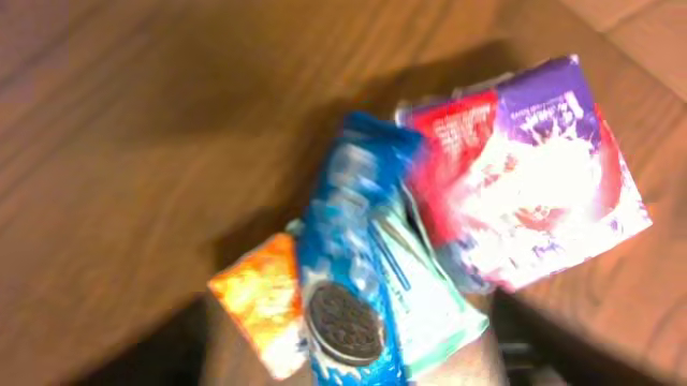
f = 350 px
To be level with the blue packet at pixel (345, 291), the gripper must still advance 77 millimeters.
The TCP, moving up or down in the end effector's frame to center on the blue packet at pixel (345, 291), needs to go 55 millimeters down.
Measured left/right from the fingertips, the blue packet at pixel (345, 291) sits 2 millimeters to the right.
